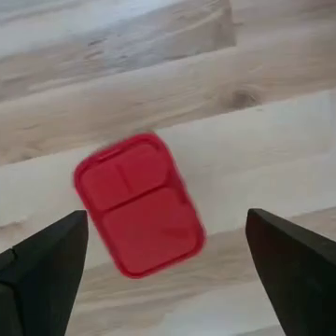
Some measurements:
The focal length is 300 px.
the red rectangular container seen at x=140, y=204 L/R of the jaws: Left.
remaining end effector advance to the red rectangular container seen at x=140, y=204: 3.3cm.
